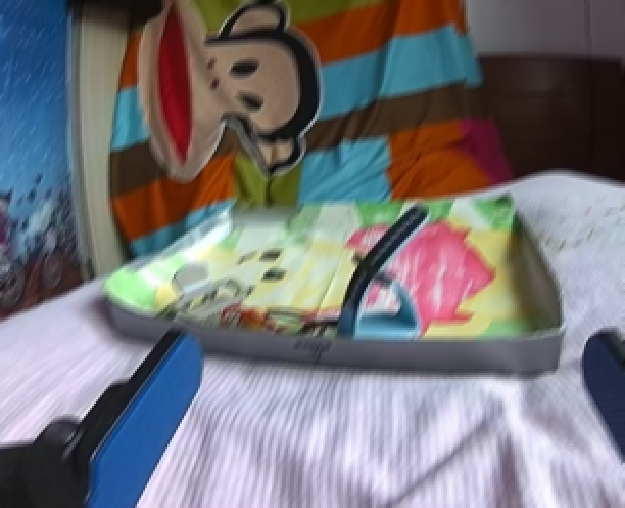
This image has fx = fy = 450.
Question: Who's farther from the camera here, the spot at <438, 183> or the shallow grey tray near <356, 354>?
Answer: spot at <438, 183>

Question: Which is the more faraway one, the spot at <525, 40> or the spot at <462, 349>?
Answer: spot at <525, 40>

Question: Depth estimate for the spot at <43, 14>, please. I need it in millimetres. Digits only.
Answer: 936

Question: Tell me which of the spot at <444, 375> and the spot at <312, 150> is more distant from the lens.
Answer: spot at <312, 150>

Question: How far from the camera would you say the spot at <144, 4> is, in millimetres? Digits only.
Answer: 1262

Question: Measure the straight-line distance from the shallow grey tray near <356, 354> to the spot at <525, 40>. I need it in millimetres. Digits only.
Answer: 1655

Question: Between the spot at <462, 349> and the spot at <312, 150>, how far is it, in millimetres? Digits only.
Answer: 1235

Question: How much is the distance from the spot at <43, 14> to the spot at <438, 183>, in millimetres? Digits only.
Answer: 1232

